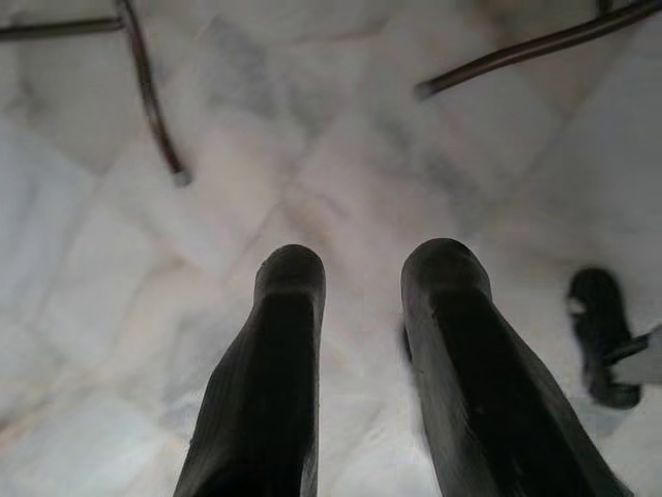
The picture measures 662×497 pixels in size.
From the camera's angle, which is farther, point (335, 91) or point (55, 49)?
point (55, 49)

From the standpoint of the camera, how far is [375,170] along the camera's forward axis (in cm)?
60.1

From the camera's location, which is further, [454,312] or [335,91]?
[335,91]

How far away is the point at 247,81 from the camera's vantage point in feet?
2.022

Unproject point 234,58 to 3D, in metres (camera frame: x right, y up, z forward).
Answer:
(-0.150, 0.280, 0.617)

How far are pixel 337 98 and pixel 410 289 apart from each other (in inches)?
22.01

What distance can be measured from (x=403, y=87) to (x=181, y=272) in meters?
0.423

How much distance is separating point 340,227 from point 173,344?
0.308 m

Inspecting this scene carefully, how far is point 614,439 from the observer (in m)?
0.549

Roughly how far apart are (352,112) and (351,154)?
61 mm

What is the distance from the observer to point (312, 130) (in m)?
0.612

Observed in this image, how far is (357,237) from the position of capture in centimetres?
60.3

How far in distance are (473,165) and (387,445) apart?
16.08 inches

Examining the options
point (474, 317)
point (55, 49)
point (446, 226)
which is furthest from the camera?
point (55, 49)

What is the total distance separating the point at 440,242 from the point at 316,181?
528 mm

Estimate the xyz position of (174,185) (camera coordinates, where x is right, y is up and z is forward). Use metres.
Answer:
(-0.244, 0.094, 0.633)

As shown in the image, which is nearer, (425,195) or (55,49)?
(425,195)

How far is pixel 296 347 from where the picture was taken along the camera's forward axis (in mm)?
66

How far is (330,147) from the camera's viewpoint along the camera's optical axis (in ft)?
2.000

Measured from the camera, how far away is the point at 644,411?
548 mm

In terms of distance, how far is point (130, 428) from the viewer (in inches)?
25.12

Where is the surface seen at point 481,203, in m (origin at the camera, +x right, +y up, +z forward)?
(0.200, 0.062, 0.582)

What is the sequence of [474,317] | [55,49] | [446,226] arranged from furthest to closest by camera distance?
[55,49], [446,226], [474,317]
